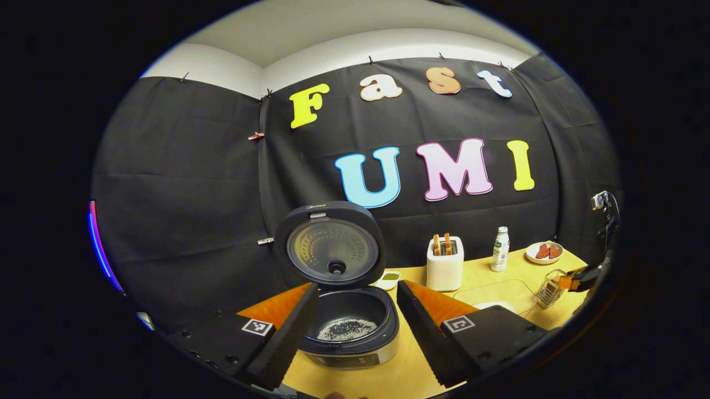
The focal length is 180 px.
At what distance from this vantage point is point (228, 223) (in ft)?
2.428

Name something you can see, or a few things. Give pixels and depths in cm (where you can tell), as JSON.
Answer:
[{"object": "rice cooker", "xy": [351, 332], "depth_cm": 32.6}, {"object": "chopstick holder", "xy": [548, 292]}]

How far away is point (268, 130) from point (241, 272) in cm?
100.8

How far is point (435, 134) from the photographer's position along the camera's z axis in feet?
2.506

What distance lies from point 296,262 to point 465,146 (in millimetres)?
896

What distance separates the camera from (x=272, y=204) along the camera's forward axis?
1.000 meters

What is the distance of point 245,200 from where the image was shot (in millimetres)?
868

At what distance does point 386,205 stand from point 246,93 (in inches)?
54.21

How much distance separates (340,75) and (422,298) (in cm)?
125.8

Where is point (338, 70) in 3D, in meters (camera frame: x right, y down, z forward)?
(-0.110, -0.978, 0.866)

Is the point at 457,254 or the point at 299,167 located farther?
the point at 299,167

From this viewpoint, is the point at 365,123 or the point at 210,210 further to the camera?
the point at 365,123

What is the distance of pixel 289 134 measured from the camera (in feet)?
3.189

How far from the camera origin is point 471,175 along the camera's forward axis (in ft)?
2.352

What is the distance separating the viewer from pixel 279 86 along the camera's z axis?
1.004m

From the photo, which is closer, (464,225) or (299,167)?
(464,225)

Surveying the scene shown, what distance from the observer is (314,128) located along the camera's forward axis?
0.930 metres

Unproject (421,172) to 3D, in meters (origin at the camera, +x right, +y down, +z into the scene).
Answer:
(0.323, -0.159, 0.809)
